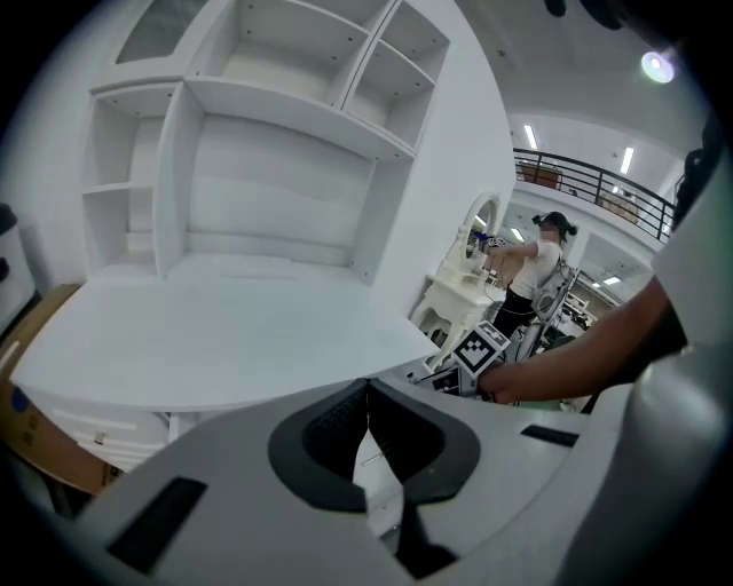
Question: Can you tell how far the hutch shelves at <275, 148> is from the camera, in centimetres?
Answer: Approx. 46.4 cm.

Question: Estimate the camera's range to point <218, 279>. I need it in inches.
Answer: Approx. 15.8 in.

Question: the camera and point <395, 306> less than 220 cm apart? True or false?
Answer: True.

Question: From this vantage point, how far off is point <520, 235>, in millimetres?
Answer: Approx. 3716 mm.

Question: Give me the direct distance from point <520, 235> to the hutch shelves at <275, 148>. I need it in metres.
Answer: Approx. 5.748 m.

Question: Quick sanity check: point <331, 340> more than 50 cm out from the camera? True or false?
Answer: False.

